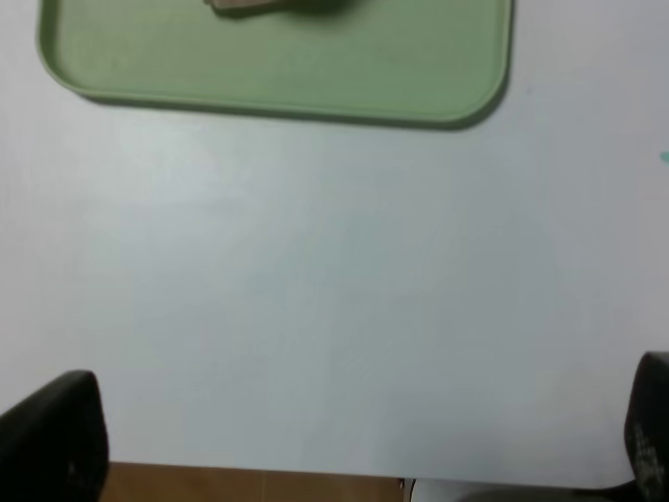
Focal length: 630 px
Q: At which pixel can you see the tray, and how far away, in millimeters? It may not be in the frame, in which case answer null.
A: (283, 72), 375 mm
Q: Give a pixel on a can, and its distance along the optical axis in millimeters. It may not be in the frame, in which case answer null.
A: null
